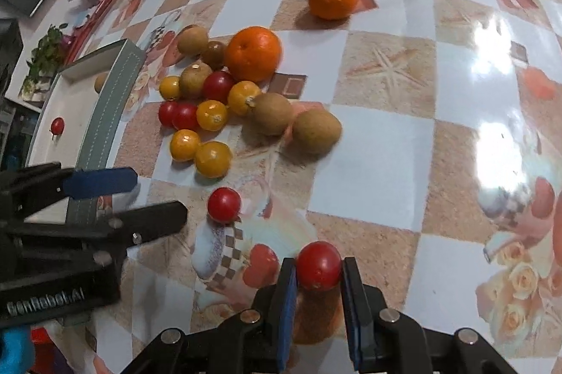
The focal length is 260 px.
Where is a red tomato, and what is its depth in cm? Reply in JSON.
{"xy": [318, 263], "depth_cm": 10.7}
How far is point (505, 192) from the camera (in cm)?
12.3
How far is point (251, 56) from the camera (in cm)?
13.8
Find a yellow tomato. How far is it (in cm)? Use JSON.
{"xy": [213, 157], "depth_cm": 14.4}
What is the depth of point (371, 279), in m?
0.13
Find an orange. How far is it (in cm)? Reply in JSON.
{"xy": [254, 51], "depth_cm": 13.6}
